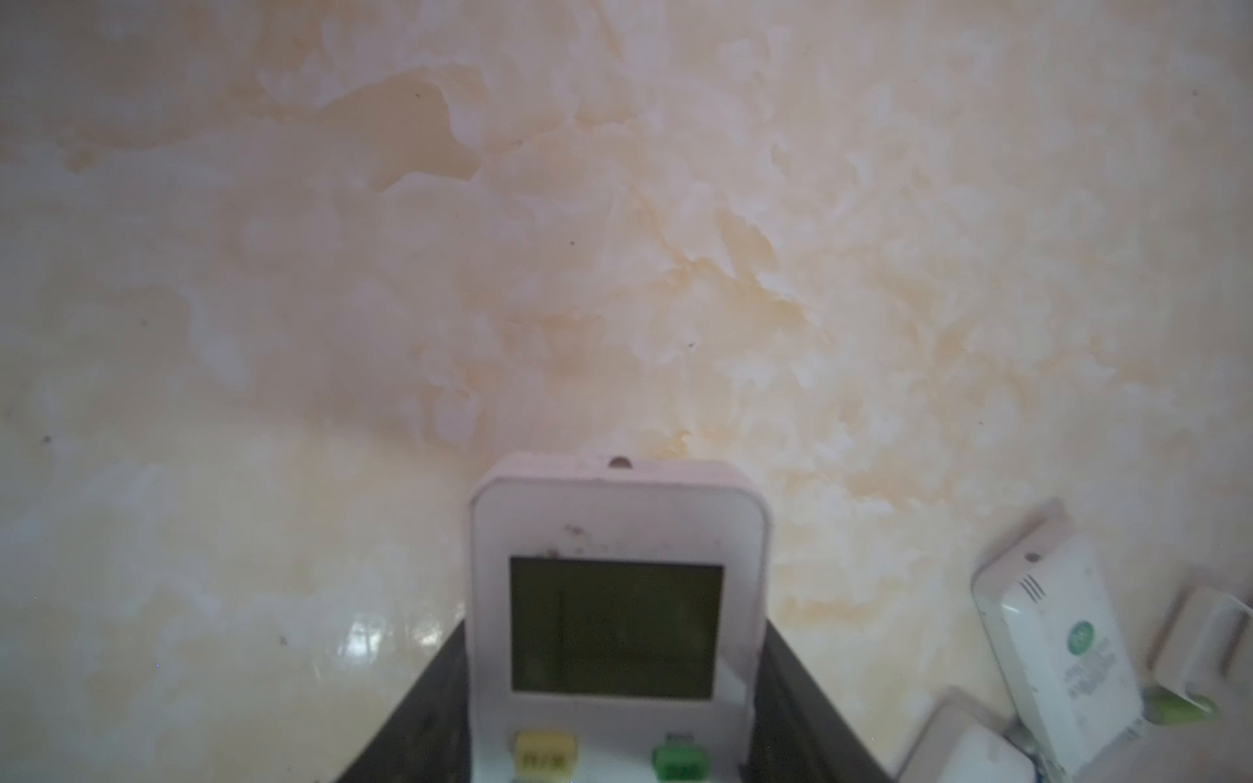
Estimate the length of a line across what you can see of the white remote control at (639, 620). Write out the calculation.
Real span ≈ 4.9 cm
Edges: (466, 618), (767, 622)
Span in the image = √((767 - 466)² + (622 - 618)²) = 301 px
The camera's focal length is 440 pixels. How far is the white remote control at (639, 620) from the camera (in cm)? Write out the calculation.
Distance from the camera = focal length × real span / span in the image = 440 × 4.9 / 301 = 7.2 cm
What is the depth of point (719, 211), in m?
0.151
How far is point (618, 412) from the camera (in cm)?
15.1
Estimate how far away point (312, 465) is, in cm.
13.0
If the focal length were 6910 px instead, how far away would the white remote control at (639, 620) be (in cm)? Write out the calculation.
Distance from the camera = focal length × real span / span in the image = 6910 × 4.9 / 301 = 112.5 cm
